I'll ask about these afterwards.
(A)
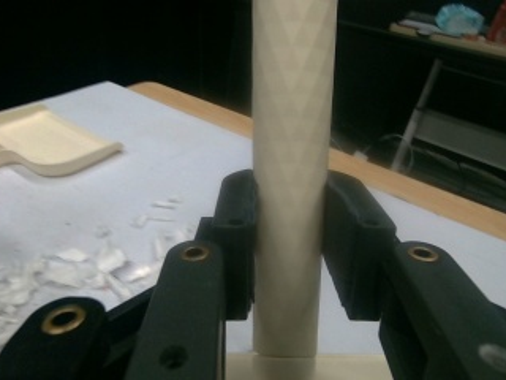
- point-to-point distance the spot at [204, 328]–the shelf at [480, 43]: 123.4 cm.
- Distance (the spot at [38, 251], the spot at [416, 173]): 167.1 cm.
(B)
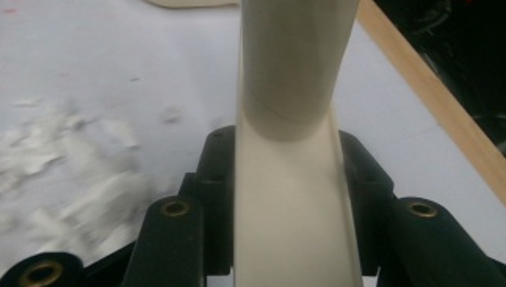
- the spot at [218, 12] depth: 31.5 cm.
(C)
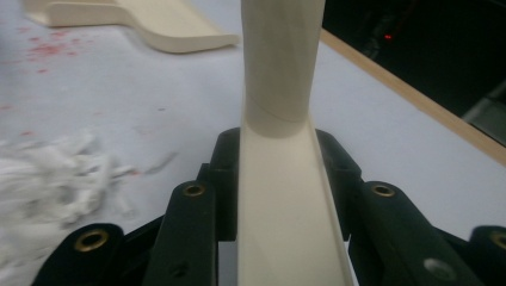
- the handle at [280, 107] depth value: 9.1 cm.
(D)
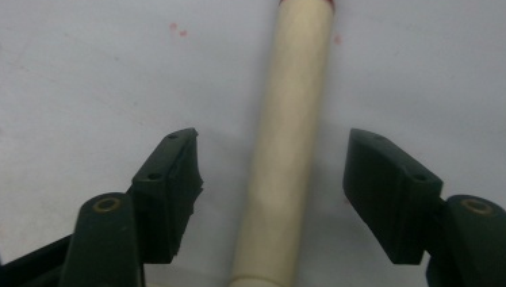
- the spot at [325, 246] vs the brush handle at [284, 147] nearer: The brush handle at [284, 147].
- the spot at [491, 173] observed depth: 12.6 cm.
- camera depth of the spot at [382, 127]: 13.1 cm.
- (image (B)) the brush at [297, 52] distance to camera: 7.8 cm.
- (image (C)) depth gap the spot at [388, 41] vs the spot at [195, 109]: 139.1 cm.
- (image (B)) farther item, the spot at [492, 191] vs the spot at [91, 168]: The spot at [492, 191].
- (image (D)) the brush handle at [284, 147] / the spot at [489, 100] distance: 11.2 cm.
